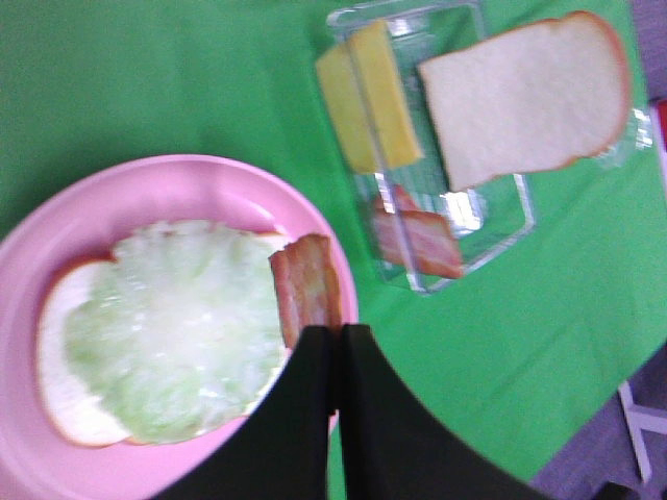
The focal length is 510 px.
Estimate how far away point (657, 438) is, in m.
2.024
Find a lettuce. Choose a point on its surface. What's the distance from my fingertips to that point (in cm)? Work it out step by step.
Where the fingertips would meet: at (330, 362), depth ≈ 12.1 cm
Lettuce: at (168, 334), depth ≈ 26.8 cm
Forward = object depth - fingertip depth = 26.8 - 12.1 = 14.7 cm
Right of the fingertips ≈ -8.4 cm
Down from the fingertips ≈ 2.4 cm
Distance = sqrt(forward^2 + right^2 + down^2) = sqrt(14.7^2 + (-8.4)^2 + 2.4^2) = 17.1 cm
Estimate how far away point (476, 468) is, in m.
0.065
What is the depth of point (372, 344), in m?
0.106
